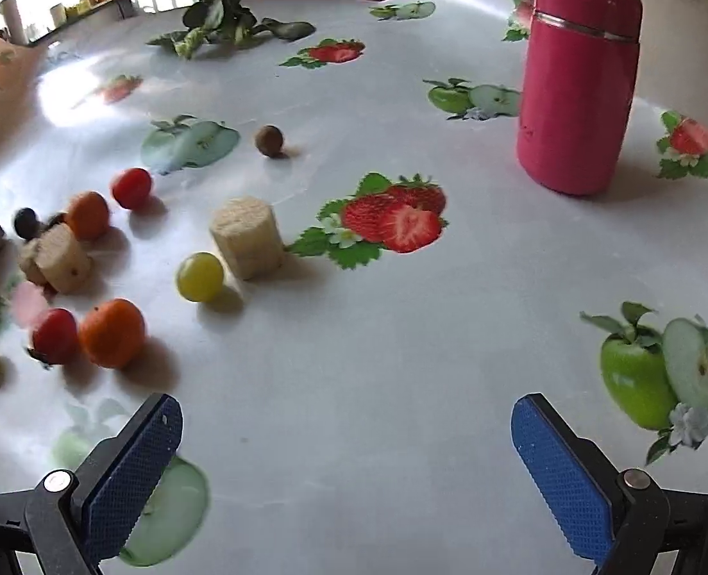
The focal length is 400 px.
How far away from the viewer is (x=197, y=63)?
0.378 meters

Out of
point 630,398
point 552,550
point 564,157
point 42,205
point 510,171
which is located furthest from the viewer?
point 42,205

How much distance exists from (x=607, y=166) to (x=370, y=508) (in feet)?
0.726

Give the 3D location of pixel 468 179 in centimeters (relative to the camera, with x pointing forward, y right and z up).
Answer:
(23.2, 7.1, 6.6)

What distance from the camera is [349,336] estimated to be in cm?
17.0

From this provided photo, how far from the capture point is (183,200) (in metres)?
0.255

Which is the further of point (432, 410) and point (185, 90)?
point (185, 90)

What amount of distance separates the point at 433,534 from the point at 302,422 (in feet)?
0.216

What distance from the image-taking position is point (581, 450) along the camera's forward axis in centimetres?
7.5

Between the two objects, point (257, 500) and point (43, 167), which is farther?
point (43, 167)

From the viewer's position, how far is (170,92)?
0.342 meters

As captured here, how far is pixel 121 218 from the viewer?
25.1cm

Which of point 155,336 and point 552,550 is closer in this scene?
point 552,550

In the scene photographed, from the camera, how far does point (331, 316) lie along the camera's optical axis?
17.8 cm

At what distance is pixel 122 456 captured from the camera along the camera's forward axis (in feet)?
0.241

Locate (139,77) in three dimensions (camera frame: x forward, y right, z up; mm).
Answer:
(363, -248, 243)

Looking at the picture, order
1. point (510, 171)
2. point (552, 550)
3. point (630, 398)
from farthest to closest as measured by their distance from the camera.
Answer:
1. point (510, 171)
2. point (630, 398)
3. point (552, 550)

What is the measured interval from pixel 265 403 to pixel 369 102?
257 millimetres

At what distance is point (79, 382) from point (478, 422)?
0.191m

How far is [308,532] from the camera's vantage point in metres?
0.119

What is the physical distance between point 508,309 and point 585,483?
0.111 m

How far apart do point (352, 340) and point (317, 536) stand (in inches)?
3.26

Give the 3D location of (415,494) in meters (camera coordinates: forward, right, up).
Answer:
(0.125, 0.022, -0.073)
